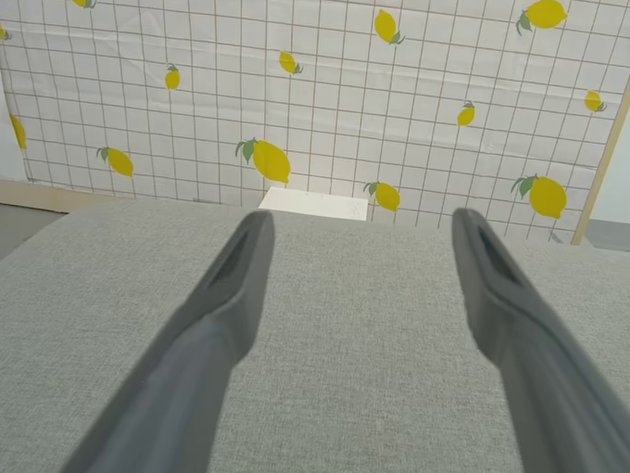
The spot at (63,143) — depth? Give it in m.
About 1.039 m.
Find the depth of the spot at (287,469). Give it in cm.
About 23.7 cm.
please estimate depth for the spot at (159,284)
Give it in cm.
About 36.3 cm.
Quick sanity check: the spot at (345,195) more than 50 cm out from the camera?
Yes.
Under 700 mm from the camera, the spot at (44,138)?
No.
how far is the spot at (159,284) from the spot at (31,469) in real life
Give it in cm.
About 15.0 cm.
